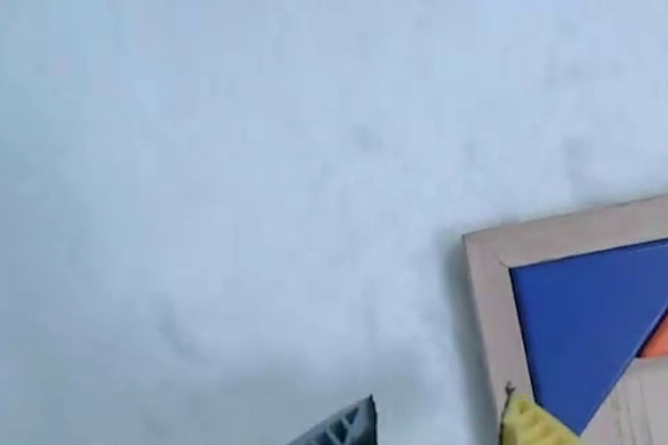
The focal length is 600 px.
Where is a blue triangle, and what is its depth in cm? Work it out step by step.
Position in the image: (589, 308)
Edges: (546, 262), (649, 334)
Apparent span = √((649 − 546)² + (334 − 262)²) = 126 px
Real span ≈ 2.9 cm
Distance = focal length × real span / apparent span = 600 × 2.9 / 126 = 13.8 cm
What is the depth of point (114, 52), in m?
0.152
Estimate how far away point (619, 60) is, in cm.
14.9
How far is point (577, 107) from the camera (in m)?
0.149
